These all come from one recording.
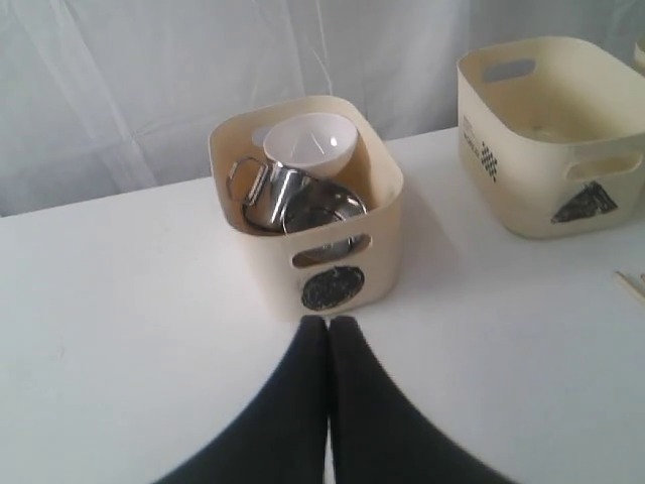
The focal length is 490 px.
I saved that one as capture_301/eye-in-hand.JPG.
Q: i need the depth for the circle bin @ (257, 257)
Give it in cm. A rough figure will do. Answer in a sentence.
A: I'd estimate 45 cm.
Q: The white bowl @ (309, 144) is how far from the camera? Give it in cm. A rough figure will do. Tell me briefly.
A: Approximately 60 cm.
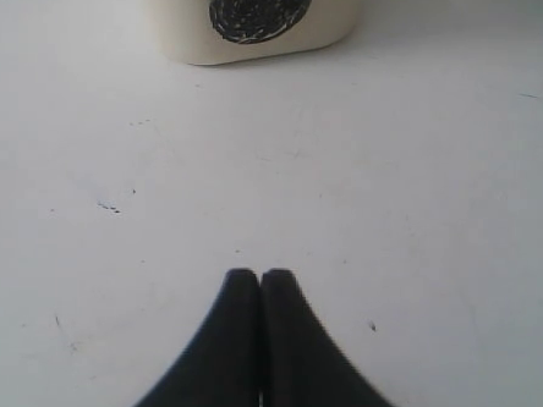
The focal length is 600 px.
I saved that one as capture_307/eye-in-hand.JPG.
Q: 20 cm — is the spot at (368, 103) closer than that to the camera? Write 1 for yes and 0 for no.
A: 0
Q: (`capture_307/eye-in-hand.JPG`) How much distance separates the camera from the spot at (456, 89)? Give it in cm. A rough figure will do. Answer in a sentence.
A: The spot at (456, 89) sits about 39 cm away.
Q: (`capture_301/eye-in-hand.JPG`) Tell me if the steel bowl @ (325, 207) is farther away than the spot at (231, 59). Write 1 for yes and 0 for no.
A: 0
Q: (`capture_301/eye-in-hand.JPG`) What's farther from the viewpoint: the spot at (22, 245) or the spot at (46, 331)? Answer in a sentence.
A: The spot at (22, 245), it's more distant.
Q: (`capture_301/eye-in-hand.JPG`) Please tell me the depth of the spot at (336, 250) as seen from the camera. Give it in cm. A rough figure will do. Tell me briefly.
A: About 47 cm from the camera.
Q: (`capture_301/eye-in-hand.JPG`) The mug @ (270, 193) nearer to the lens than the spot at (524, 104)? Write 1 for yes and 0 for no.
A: 1
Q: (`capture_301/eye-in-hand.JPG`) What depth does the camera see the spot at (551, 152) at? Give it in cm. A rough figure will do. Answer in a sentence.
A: The spot at (551, 152) sits about 49 cm away.
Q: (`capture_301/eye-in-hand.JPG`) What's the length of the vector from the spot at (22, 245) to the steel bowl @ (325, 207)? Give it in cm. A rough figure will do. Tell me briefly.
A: roughly 46 cm
